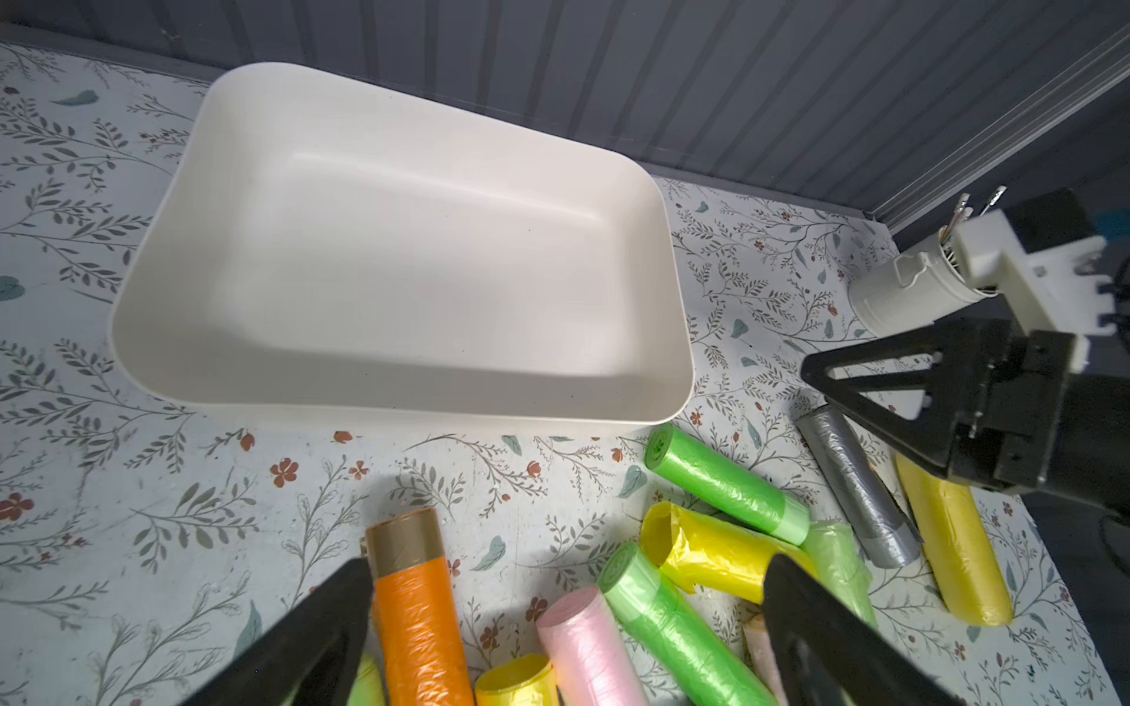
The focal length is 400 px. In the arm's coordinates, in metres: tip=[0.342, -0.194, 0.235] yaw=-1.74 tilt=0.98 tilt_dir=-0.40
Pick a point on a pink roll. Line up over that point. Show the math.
Pink roll: pixel (578, 630)
Going straight down, the gripper lands at: (463, 572)
Offset right in the picture ≈ 0.068 m
Offset up in the picture ≈ -0.030 m
Picture right, in the arm's axes = (cos(yaw), sin(yaw)) = (cos(-1.74), sin(-1.74)) = (-0.168, -0.986)
Picture up, in the arm's axes = (-sin(yaw), cos(yaw)) = (0.986, -0.168)
Move = offset right × picture right + offset up × picture up = 0.068 × (-0.168, -0.986) + (-0.030) × (0.986, -0.168) = (-0.041, -0.062) m
Goal = tip + move = (0.342, -0.194) + (-0.041, -0.062) = (0.301, -0.256) m
Length of the move = √((-0.041)² + (-0.062)²) = 0.074 m
Lined up before the move (within 0.02 m)? 0.074 ≥ 0.02, so no
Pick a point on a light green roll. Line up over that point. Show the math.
Light green roll: pixel (653, 611)
Going straight down, the gripper lands at: (463, 572)
Offset right in the picture ≈ 0.126 m
Offset up in the picture ≈ -0.022 m
Picture right, in the arm's axes = (cos(yaw), sin(yaw)) = (cos(-1.74), sin(-1.74)) = (-0.168, -0.986)
Picture up, in the arm's axes = (-sin(yaw), cos(yaw)) = (0.986, -0.168)
Move = offset right × picture right + offset up × picture up = 0.126 × (-0.168, -0.986) + (-0.022) × (0.986, -0.168) = (-0.043, -0.121) m
Goal = tip + move = (0.342, -0.194) + (-0.043, -0.121) = (0.299, -0.315) m
Length of the move = √((-0.043)² + (-0.121)²) = 0.128 m
Lined up before the move (within 0.02 m)? 0.128 ≥ 0.02, so no
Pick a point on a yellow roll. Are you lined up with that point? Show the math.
Yellow roll: pixel (700, 550)
Going straight down, the gripper lands at: (463, 572)
Offset right in the picture ≈ 0.163 m
Offset up in the picture ≈ 0.014 m
Picture right, in the arm's axes = (cos(yaw), sin(yaw)) = (cos(-1.74), sin(-1.74)) = (-0.168, -0.986)
Picture up, in the arm's axes = (-sin(yaw), cos(yaw)) = (0.986, -0.168)
Move = offset right × picture right + offset up × picture up = 0.163 × (-0.168, -0.986) + 0.014 × (0.986, -0.168) = (-0.014, -0.163) m
Goal = tip + move = (0.342, -0.194) + (-0.014, -0.163) = (0.328, -0.357) m
Length of the move = √((-0.014)² + (-0.163)²) = 0.164 m
Lined up (within 0.02 m)? 0.164 ≥ 0.02, so no
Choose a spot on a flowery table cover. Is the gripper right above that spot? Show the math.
Flowery table cover: pixel (178, 523)
Going straight down, the gripper lands at: (463, 572)
Offset right in the picture ≈ -0.173 m
Offset up in the picture ≈ 0.025 m
Picture right, in the arm's axes = (cos(yaw), sin(yaw)) = (cos(-1.74), sin(-1.74)) = (-0.168, -0.986)
Picture up, in the arm's axes = (-sin(yaw), cos(yaw)) = (0.986, -0.168)
Move = offset right × picture right + offset up × picture up = -0.173 × (-0.168, -0.986) + 0.025 × (0.986, -0.168) = (0.054, 0.166) m
Goal = tip + move = (0.342, -0.194) + (0.054, 0.166) = (0.396, -0.028) m
Length of the move = √(0.054² + 0.166²) = 0.175 m
Lined up (within 0.02 m)? 0.175 ≥ 0.02, so no
